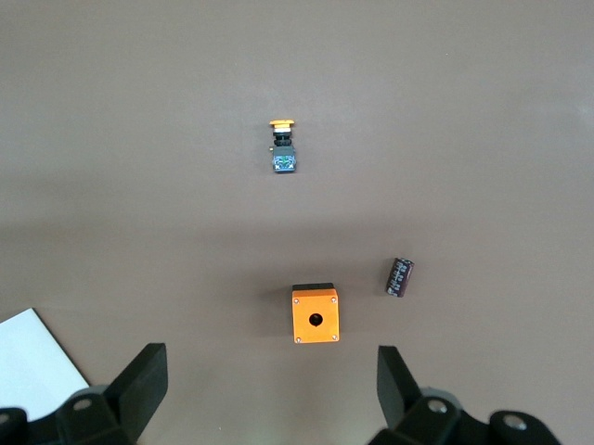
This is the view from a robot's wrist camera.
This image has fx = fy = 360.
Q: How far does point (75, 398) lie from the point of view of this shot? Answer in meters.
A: Its depth is about 0.129 m.
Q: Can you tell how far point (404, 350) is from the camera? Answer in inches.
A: I'd estimate 25.5 in.
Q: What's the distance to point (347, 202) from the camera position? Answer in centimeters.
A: Its depth is about 60.1 cm.
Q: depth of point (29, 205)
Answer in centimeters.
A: Depth: 59.4 cm.
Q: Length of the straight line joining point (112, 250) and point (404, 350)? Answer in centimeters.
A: The distance is about 54.2 cm.
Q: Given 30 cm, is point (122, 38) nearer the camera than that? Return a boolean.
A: False
